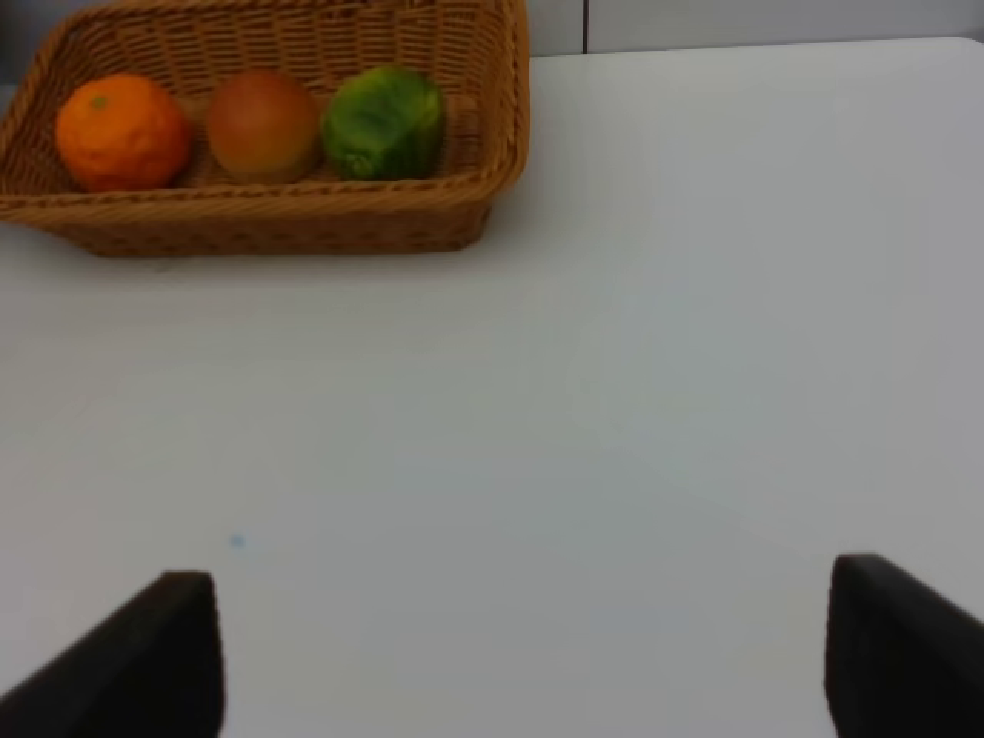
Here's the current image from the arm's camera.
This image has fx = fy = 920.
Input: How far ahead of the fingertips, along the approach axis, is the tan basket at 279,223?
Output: 381 mm.
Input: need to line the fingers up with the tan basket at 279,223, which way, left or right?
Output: Left.
